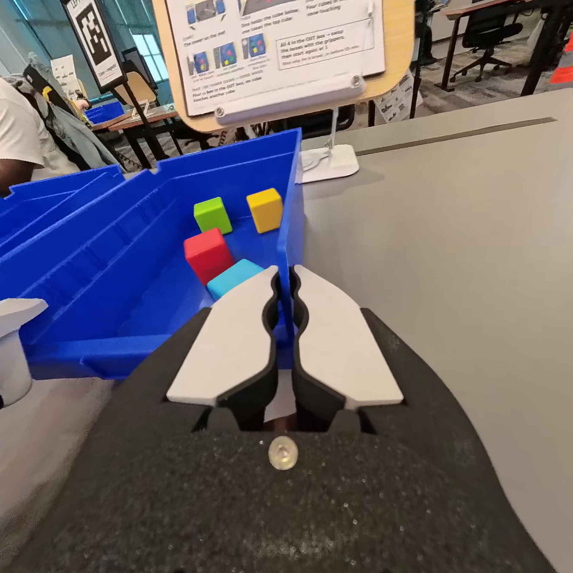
Please tell me the depth of the spot at pixel (42, 21) as seen from the camera. Report lengths in meters. ~4.405 m
From the camera's point of view, is the spot at pixel (571, 126) or the spot at pixel (335, 98) farther away? the spot at pixel (571, 126)
The spot at pixel (299, 271) is how far from the spot at pixel (335, 98) in meters? ~0.335 m
how far the spot at pixel (571, 126) from the spot at pixel (42, 21)
Report lengths in meters. ~7.850 m
distance camera the spot at pixel (246, 41)
Report lengths in meters. ~0.329 m
Please determine whether the spot at pixel (518, 323) is closer to the camera than the spot at pixel (299, 271). no
Please report the distance between the lens and the spot at pixel (537, 224). Report lengths in meters. ~0.254 m
